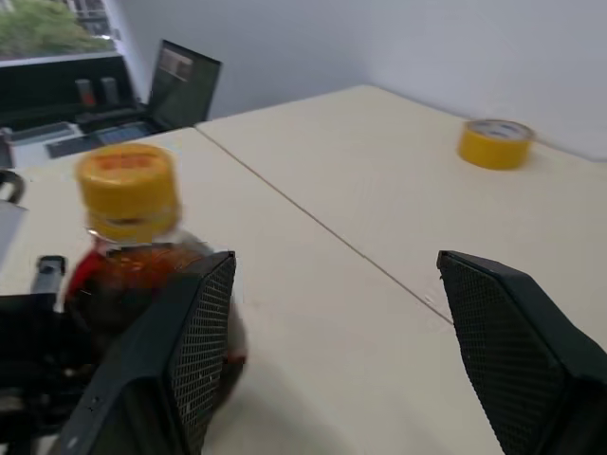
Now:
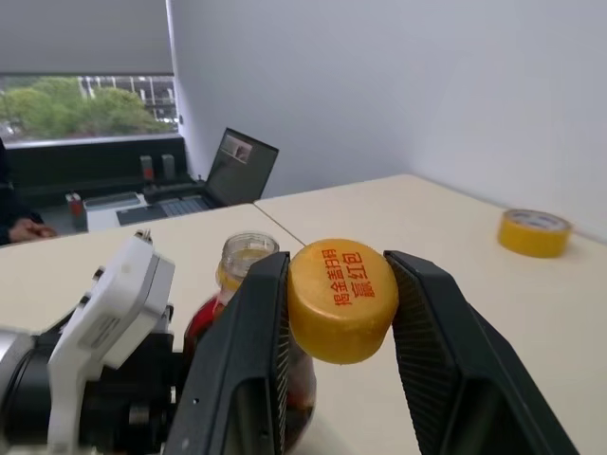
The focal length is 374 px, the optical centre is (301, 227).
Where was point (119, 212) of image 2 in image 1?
[48, 145]
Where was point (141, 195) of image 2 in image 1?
[74, 125]
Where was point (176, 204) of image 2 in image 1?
[115, 132]
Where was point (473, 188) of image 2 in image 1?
[435, 97]
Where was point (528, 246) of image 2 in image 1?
[489, 159]
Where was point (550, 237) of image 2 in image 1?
[512, 147]
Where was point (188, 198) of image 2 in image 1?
[128, 125]
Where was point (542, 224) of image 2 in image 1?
[504, 133]
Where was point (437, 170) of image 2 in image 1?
[397, 79]
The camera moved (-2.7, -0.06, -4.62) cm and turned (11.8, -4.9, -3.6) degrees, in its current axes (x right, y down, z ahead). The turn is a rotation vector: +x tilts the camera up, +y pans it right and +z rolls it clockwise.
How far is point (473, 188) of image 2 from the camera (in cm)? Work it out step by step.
Same point in image 1: (435, 97)
Lens distortion: small
With the camera's turn undone = (435, 97) rotated by (-11.8, 4.9, 3.6) degrees = (471, 185)
Disparity in y = 185 - 188 = -3 px, too small to triangulate
Depth: about 75.2 cm
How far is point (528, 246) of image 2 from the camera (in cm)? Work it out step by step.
Same point in image 1: (489, 159)
Lens distortion: small
With the camera's turn undone = (489, 159) rotated by (-11.8, 4.9, 3.6) degrees = (530, 249)
Disparity in y = 249 - 246 = 3 px, too small to triangulate
Depth: about 53.2 cm
